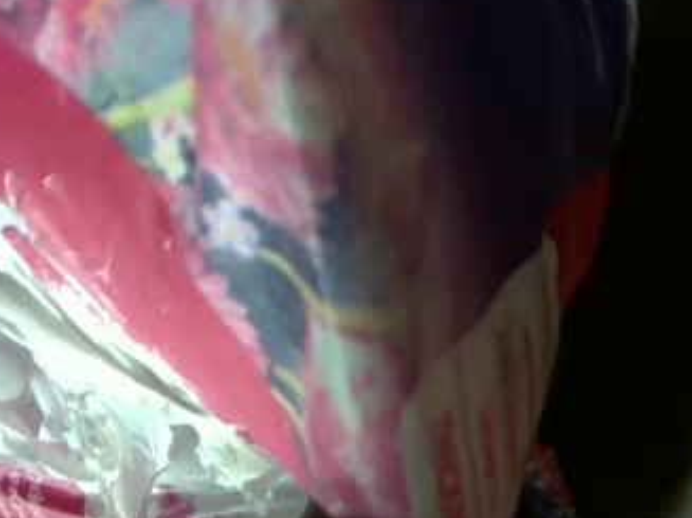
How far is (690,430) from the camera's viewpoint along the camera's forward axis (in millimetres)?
87

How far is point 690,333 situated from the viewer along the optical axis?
81mm

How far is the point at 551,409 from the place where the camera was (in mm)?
103

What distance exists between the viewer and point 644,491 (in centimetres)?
9.8

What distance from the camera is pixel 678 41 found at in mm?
66

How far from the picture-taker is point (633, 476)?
3.86 inches
